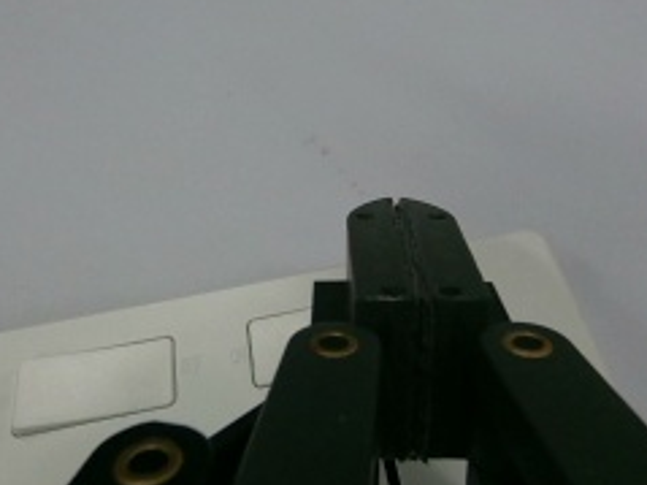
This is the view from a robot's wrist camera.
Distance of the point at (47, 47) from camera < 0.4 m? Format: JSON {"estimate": true}
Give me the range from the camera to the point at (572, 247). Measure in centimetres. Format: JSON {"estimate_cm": 14.6}
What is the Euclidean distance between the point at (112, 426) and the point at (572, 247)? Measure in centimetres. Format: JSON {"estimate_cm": 11.2}
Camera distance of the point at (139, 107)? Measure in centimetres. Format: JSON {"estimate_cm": 18.7}
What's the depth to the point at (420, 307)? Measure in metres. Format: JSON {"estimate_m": 0.072}
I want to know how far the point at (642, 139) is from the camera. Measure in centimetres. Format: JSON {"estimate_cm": 16.3}
